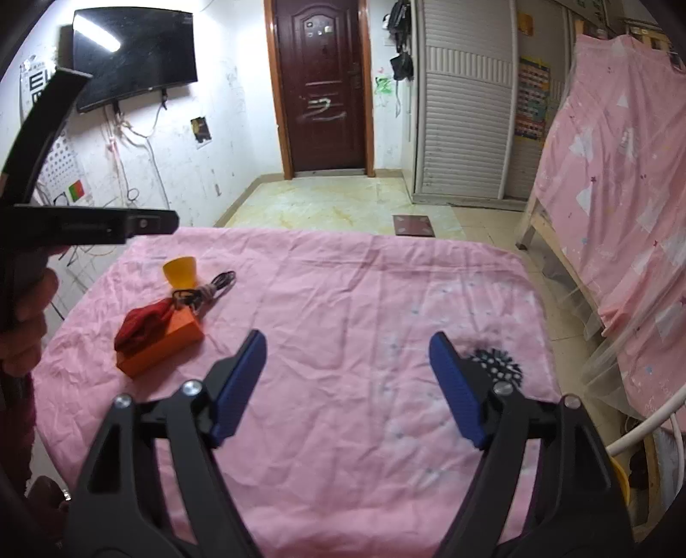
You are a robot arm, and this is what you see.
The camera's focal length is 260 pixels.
lens-to-point x=467, y=227 distance (cm):
172
measured depth of point x=288, y=192 (cm):
229
more distant: point x=307, y=277 or point x=265, y=197:
point x=265, y=197
3D dist point x=503, y=199 to point x=307, y=277 (cm):
217
lens-to-point x=421, y=231 distance (cm):
169
point x=350, y=106 depth value (cm):
213
measured depth of point x=503, y=199 (cm):
186
3D distance between point x=265, y=197 and point x=421, y=231 (cm):
141
